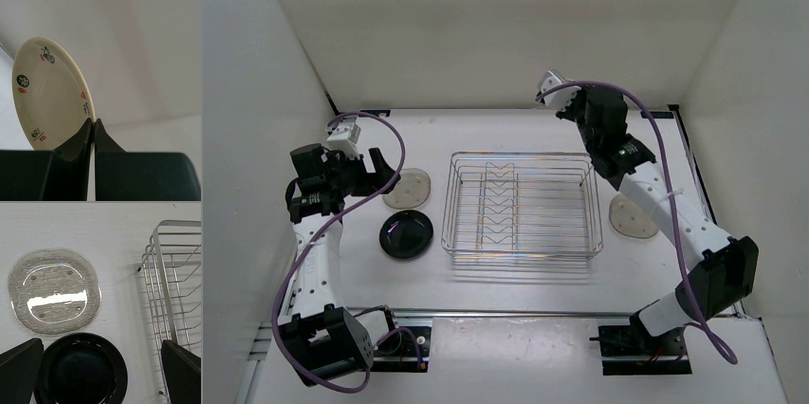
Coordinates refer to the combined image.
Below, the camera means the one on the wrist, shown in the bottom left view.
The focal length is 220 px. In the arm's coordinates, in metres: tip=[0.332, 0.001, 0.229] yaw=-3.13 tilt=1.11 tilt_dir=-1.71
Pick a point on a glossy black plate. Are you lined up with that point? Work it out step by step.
Glossy black plate: pixel (80, 379)
Where the gripper would land if it went straight down: (68, 356)
Gap right in the image ~ 0.022 m
Gap up in the image ~ -0.037 m
Image right, in the arm's axes = (cos(yaw), sin(yaw)) = (cos(-3.13), sin(-3.13)) = (-1.000, -0.012)
Image up, in the arm's axes = (-sin(yaw), cos(yaw)) = (0.012, -1.000)
Move = gap right * image right + gap up * image up = 0.022 * (-1.000, -0.012) + (-0.037) * (0.012, -1.000) = (-0.022, 0.037) m
New position = tip + move = (0.332, 0.001) + (-0.022, 0.037) = (0.310, 0.038) m
Length of the move = sqrt((-0.022)**2 + 0.037**2) = 0.043 m
Lined up (within 0.02 m)? 0.043 >= 0.02, so no
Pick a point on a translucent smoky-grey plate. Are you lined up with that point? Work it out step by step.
Translucent smoky-grey plate: pixel (53, 290)
Where the gripper would land if it went straight down: (68, 356)
Gap right in the image ~ -0.027 m
Gap up in the image ~ 0.110 m
Image right, in the arm's axes = (cos(yaw), sin(yaw)) = (cos(-3.13), sin(-3.13)) = (-1.000, -0.012)
Image up, in the arm's axes = (-sin(yaw), cos(yaw)) = (0.012, -1.000)
Move = gap right * image right + gap up * image up = -0.027 * (-1.000, -0.012) + 0.110 * (0.012, -1.000) = (0.028, -0.110) m
New position = tip + move = (0.332, 0.001) + (0.028, -0.110) = (0.360, -0.109) m
Length of the move = sqrt(0.028**2 + (-0.110)**2) = 0.114 m
Lined up (within 0.02 m)? 0.114 >= 0.02, so no
